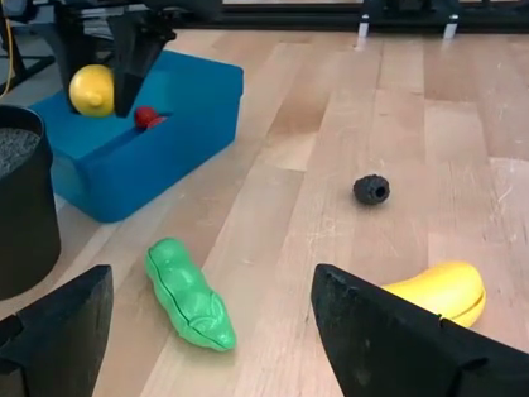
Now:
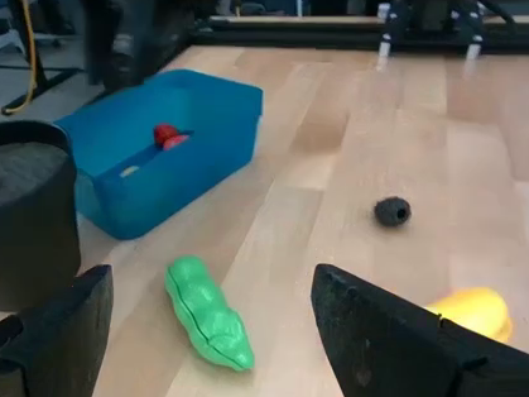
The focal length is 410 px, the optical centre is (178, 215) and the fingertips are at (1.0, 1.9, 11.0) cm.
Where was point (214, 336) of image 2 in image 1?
[194, 318]
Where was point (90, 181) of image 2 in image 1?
[72, 164]
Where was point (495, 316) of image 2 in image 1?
[471, 290]
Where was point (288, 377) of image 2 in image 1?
[270, 355]
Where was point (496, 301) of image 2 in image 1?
[472, 275]
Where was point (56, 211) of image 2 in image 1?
[31, 197]
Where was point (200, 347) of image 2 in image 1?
[180, 328]
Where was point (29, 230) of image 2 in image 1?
[4, 216]
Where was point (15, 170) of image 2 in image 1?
out of view
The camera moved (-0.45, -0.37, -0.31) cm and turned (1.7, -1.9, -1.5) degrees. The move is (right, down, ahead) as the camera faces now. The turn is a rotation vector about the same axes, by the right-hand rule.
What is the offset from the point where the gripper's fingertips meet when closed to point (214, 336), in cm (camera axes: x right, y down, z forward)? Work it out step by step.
Match in image 1: (194, 318)
Lens distortion: small
With the camera's turn undone = (194, 318) rotated by (-1.7, 1.9, 1.5) degrees = (205, 332)
Parallax in x = 205 − 214 = -9 px, too small to triangulate
Estimated depth ≈ 22.6 cm
Right of the camera = (x − centre x) × depth ÷ focal length = (214 − 178) × 22.6 ÷ 410 = 2.0 cm
Down from the camera = (y − centre y) × depth ÷ focal length = (336 − 215) × 22.6 ÷ 410 = 6.7 cm
Offset = (right, down, depth) − fingertips = (2.0, 6.7, 22.6) − (1.0, 1.9, 11.0) = (1.0, 4.8, 11.6) cm
Is that point where the fingertips would close? no
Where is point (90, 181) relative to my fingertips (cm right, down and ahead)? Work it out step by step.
Match in image 1: (72, 164)
Lens distortion: small
With the camera's turn undone = (72, 164) rotated by (-1.7, 1.9, 1.5) degrees = (88, 174)
Parallax in y = 174 − 181 = -7 px, too small to triangulate
Estimated depth ≈ 29.8 cm
Right of the camera = (x − centre x) × depth ÷ focal length = (90 − 178) × 29.8 ÷ 410 = -6.4 cm
Down from the camera = (y − centre y) × depth ÷ focal length = (181 − 215) × 29.8 ÷ 410 = -2.5 cm
Offset = (right, down, depth) − fingertips = (-6.4, -2.5, 29.8) − (1.0, 1.9, 11.0) = (-7.4, -4.4, 18.8) cm
Is that point where the fingertips would close? no
